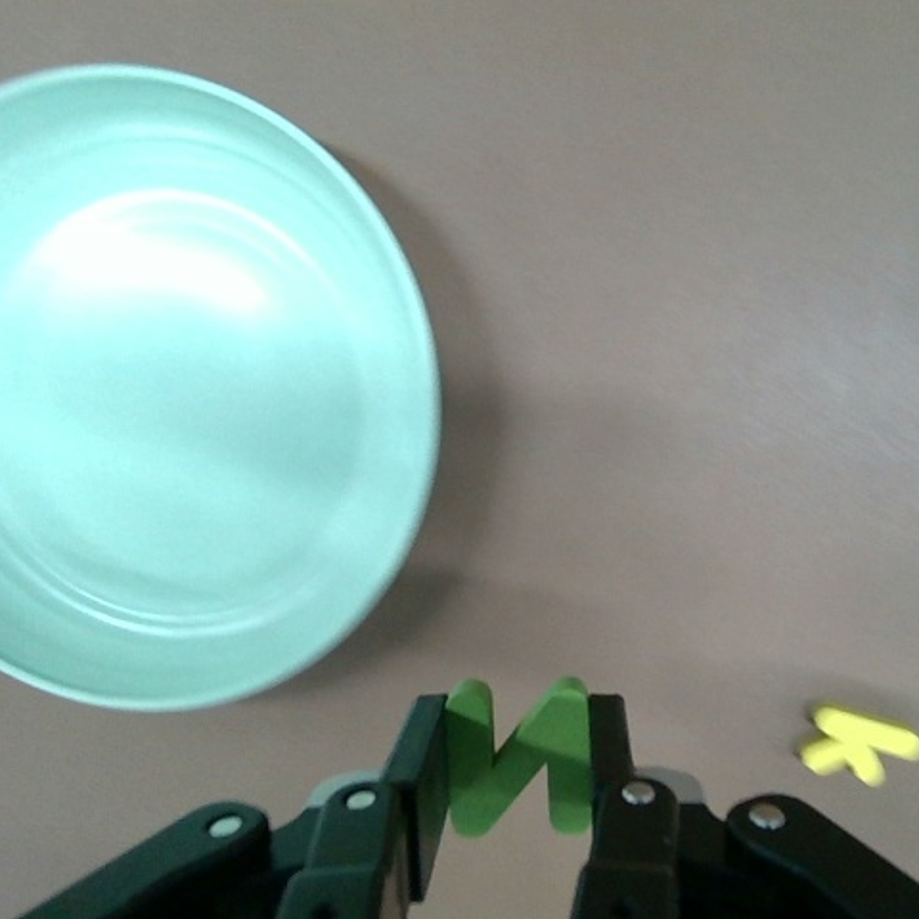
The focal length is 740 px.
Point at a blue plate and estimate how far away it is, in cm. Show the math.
Position in the image: (194, 383)
Edge pixels: (194, 77), (194, 705)
Span in the image = 705 − 77 = 628 px
Physical span ≈ 19.0 cm
Distance from the camera = focal length × physical span / span in the image = 740 × 19.0 / 628 = 22.4 cm
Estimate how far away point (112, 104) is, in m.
0.226
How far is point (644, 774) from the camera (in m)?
0.127
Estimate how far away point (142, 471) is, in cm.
25.1
